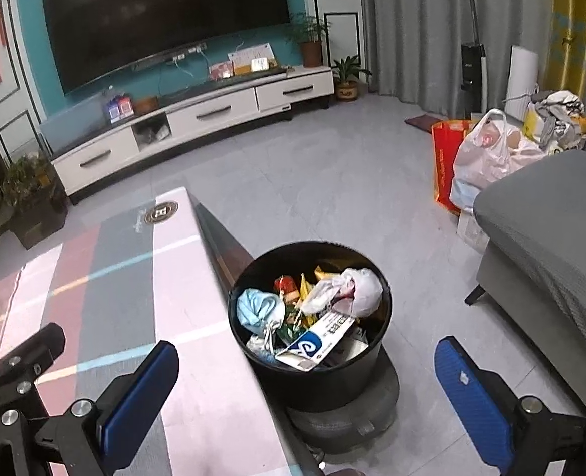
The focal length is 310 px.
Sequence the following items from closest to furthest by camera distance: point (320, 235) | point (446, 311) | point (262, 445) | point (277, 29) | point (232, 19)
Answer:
point (262, 445)
point (446, 311)
point (320, 235)
point (232, 19)
point (277, 29)

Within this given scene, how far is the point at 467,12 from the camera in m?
1.294

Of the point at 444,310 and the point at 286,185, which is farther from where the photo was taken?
the point at 286,185

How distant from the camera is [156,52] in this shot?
165.1 centimetres

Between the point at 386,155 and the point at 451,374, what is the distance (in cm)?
162.9

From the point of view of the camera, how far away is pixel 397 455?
1.774ft

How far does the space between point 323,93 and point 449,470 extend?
2.278m

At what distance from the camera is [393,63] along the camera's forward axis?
216.8 cm

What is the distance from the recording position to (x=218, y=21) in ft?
5.571

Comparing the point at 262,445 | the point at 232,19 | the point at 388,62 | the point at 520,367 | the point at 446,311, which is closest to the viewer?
the point at 262,445

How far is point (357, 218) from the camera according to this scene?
47.01 inches

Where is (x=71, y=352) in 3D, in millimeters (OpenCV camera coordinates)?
(-361, 178, 378)

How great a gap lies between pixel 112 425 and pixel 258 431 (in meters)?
0.270

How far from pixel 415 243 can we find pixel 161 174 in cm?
152.4

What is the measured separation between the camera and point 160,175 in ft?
5.831

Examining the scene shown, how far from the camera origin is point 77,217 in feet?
5.266

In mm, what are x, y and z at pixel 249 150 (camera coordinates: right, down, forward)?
(-265, -533, 1818)

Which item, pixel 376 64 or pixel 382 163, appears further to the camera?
pixel 376 64

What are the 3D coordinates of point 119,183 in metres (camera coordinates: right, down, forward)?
(-1.175, -0.381, 1.831)

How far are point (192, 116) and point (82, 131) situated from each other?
0.760 m

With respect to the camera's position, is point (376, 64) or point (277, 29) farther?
point (376, 64)

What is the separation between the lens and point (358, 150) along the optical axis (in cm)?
163.6

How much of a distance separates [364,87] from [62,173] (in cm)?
249.2
